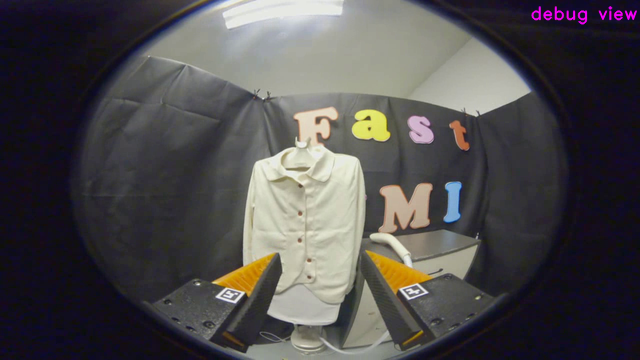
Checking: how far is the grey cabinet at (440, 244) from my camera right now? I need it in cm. 48.1 cm.
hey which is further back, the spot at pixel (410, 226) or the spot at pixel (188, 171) The spot at pixel (410, 226).
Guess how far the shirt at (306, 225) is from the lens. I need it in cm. 50.6 cm.
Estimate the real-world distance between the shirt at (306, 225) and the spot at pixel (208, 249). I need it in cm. 43.1 cm.
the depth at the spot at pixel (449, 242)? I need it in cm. 47.5 cm.
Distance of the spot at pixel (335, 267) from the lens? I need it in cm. 46.2 cm.
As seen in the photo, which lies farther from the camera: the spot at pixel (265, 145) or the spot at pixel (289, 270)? The spot at pixel (265, 145).
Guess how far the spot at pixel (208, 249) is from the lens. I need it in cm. 48.3 cm.
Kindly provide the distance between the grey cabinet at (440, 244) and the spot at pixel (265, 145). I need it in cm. 105.6 cm.
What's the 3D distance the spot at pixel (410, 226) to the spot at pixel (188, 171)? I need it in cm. 113.8 cm.
